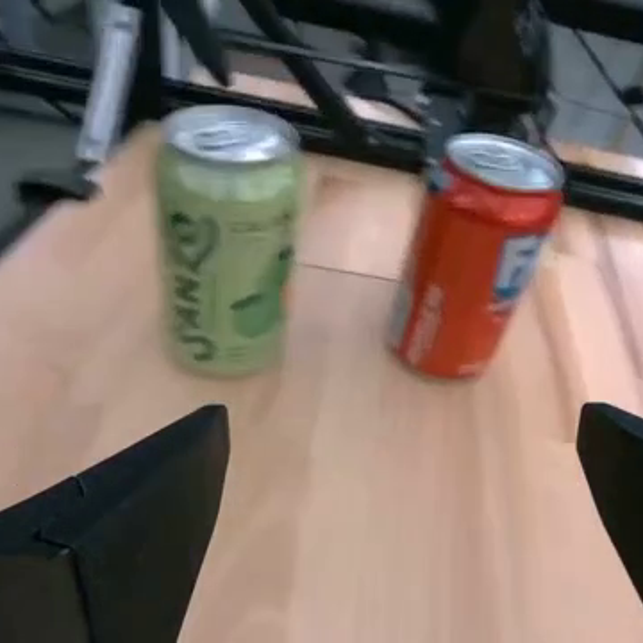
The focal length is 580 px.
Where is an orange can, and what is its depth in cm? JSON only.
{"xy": [493, 202], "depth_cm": 25.4}
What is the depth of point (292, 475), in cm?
26.6
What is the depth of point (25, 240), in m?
0.43
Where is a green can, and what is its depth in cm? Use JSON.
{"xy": [227, 159], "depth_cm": 23.2}
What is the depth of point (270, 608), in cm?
21.9
